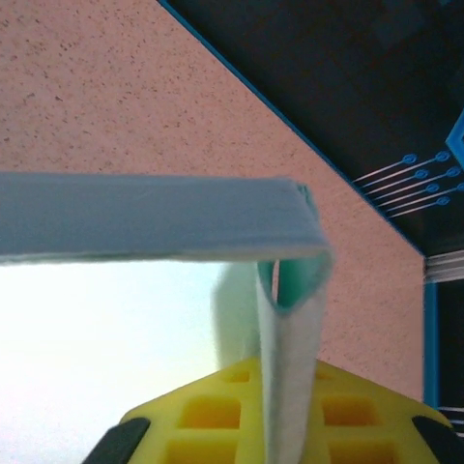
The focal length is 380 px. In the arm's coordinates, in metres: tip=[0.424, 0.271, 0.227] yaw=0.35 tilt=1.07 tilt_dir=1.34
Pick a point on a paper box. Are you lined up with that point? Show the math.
Paper box: at (127, 228)
Going straight down, the gripper lands at: (36, 379)
Error right in the image: about -0.050 m, after correcting for the viewing angle (in raw pixels, the point is right of the landing spot)
Error up in the image: about 0.019 m
Image right, in the arm's axes = (cos(yaw), sin(yaw)) = (cos(0.35), sin(0.35)) = (0.939, 0.343)
Image up, in the arm's axes = (-sin(yaw), cos(yaw)) = (-0.343, 0.939)
Move = error right * image right + error up * image up = -0.050 * (0.939, 0.343) + 0.019 * (-0.343, 0.939) = (-0.053, 0.001) m
Target = tip + move = (0.424, 0.271) + (-0.053, 0.001) = (0.371, 0.272) m
Length of the move = sqrt((-0.053)^2 + 0.001^2) = 0.053 m
Lined up (within 0.02 m)? 0.053 >= 0.02, so no
